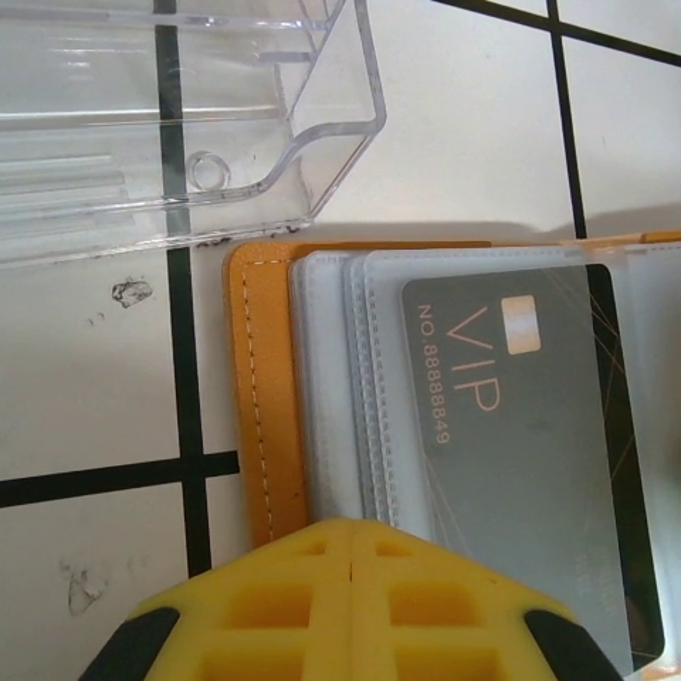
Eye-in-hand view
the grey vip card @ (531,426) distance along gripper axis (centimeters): 2.1
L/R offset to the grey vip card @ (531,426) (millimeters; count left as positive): -35
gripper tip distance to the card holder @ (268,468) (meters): 0.019
